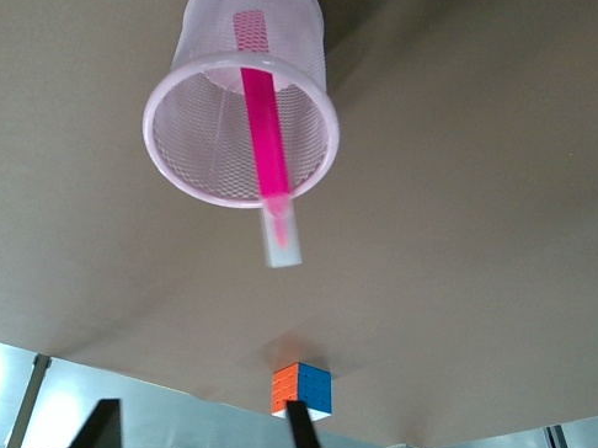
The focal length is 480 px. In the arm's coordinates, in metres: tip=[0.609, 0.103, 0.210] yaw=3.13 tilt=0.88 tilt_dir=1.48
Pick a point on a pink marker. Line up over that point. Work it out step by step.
Pink marker: pixel (268, 156)
Going straight down, the gripper lands at: (245, 57)
Offset right in the image: about 0.017 m
Offset up in the image: about 0.003 m
Image right, in the arm's axes = (cos(yaw), sin(yaw)) = (cos(3.13), sin(3.13)) = (-1.000, 0.012)
Image up, in the arm's axes = (-sin(yaw), cos(yaw)) = (-0.012, -1.000)
Move = offset right * image right + offset up * image up = 0.017 * (-1.000, 0.012) + 0.003 * (-0.012, -1.000) = (-0.017, -0.003) m
Goal = tip + move = (0.609, 0.103) + (-0.017, -0.003) = (0.592, 0.100) m
Length of the move = sqrt((-0.017)^2 + (-0.003)^2) = 0.017 m
Lined up before the move (within 0.02 m)? 0.017 < 0.02, so yes
